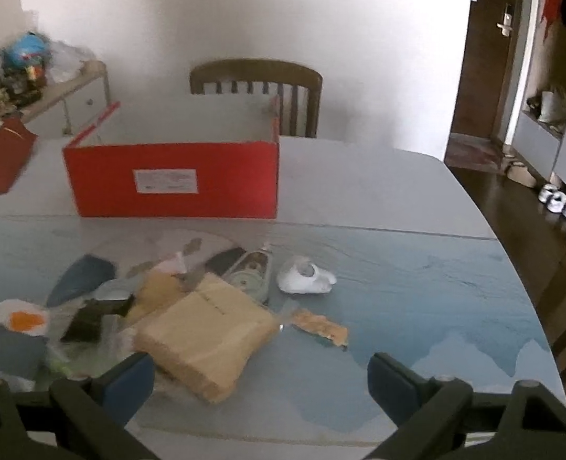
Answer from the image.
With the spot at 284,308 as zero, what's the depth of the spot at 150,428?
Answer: -116 mm.
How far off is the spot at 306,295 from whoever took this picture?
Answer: 396 mm.
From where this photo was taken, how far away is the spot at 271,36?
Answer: 1209 mm.
